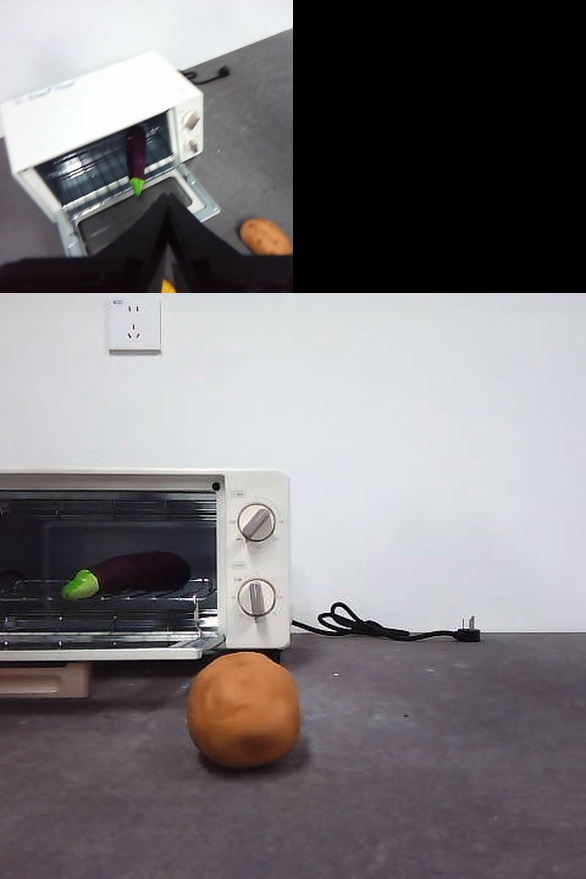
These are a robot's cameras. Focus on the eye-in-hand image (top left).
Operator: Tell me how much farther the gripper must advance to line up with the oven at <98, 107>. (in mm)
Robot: Measured along the approach axis, the fingertips are short of the oven at <98, 107> by 415 mm.
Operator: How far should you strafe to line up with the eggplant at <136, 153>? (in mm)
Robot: Seen from the wrist camera, the eggplant at <136, 153> is offset from the fingertips by 64 mm to the left.
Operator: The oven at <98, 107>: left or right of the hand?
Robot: To line up with the oven at <98, 107>, the gripper must shift left.
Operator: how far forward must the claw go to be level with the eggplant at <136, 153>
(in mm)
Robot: The approach-axis offset between the TCP and the eggplant at <136, 153> is 421 mm.
